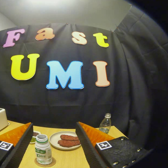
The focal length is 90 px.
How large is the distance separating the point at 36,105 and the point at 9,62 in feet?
1.913

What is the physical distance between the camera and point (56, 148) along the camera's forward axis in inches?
12.59

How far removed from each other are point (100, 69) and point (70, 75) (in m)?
0.302

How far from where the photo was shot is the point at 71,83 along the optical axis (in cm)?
77.1

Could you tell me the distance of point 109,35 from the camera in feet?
3.181

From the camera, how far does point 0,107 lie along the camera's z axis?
568 millimetres

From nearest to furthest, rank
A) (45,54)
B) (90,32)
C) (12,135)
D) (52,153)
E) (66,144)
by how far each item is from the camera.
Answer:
1. (12,135)
2. (52,153)
3. (66,144)
4. (45,54)
5. (90,32)

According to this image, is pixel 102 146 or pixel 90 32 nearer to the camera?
pixel 102 146

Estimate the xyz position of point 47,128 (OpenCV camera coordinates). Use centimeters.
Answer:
(-25.2, 38.7, 54.5)

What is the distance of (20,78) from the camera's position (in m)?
0.661

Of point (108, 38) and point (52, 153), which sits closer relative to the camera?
point (52, 153)

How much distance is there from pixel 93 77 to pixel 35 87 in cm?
54.1

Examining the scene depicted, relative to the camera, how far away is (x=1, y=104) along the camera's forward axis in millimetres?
574

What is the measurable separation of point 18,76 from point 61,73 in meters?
0.415

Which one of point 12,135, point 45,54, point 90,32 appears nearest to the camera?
point 12,135

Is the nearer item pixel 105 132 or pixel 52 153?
pixel 52 153

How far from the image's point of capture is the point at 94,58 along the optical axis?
0.861m

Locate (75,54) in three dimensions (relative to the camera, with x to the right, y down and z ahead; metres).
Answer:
(-0.064, -0.324, 0.816)

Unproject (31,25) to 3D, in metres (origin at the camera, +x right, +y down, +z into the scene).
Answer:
(-0.553, -0.885, 0.741)

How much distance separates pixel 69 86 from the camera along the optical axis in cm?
76.4

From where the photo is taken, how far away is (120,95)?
0.866 metres

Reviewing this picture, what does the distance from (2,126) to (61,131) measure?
441mm

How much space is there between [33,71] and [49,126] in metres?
0.612
